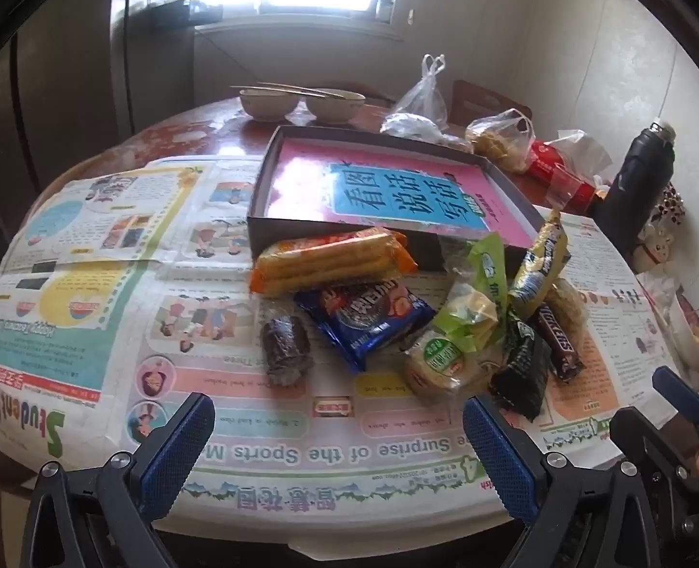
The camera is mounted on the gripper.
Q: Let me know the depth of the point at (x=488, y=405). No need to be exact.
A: 4 in
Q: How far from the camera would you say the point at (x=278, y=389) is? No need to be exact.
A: 6 in
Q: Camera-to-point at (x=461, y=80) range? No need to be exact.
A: 39 in
